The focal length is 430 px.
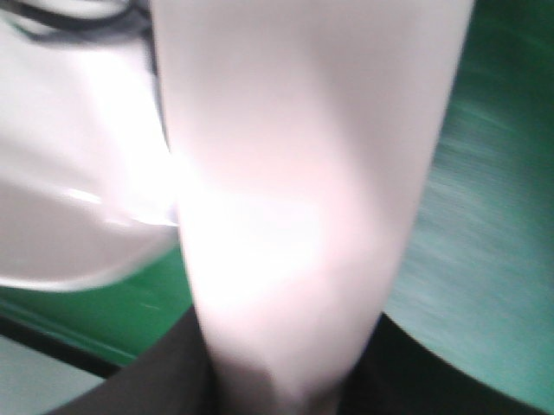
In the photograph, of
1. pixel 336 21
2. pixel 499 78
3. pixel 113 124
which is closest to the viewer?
pixel 336 21

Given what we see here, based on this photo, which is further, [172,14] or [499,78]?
[499,78]

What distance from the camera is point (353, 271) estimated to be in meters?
0.08

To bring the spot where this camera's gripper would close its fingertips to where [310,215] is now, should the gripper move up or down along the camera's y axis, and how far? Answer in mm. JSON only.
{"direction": "up", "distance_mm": 26}

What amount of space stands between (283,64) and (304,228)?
0.093 ft

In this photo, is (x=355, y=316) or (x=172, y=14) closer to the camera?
(x=172, y=14)

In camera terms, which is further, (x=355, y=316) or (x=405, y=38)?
(x=355, y=316)

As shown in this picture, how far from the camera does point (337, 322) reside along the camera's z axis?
8.1cm

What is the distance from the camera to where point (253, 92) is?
70mm

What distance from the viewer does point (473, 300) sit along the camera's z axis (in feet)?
0.50

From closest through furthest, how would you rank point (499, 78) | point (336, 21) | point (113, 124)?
point (336, 21)
point (499, 78)
point (113, 124)

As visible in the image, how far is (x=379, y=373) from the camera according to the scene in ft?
0.25

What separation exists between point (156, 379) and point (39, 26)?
14.0 centimetres

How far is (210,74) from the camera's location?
0.232 feet

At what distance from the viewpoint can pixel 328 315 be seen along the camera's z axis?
81 millimetres

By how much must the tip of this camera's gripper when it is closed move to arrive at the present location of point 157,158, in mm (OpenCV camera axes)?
(-38, -41, 16)

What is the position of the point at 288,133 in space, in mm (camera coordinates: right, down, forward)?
(2, -10, 72)

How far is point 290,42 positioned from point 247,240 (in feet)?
0.12

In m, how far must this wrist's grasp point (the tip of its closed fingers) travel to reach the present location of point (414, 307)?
0.07

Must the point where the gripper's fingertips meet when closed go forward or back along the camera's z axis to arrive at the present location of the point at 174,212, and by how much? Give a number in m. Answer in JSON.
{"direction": "forward", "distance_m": 0.040}

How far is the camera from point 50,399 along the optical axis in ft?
0.71

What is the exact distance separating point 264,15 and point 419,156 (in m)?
0.04

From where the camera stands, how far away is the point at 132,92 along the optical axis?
0.518 ft

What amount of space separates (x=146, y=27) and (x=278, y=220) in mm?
105

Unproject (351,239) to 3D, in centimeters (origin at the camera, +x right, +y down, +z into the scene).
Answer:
(1.3, 0.9, 7.8)

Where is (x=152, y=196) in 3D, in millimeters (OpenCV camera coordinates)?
(-43, 1, 147)

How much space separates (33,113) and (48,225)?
0.04 metres
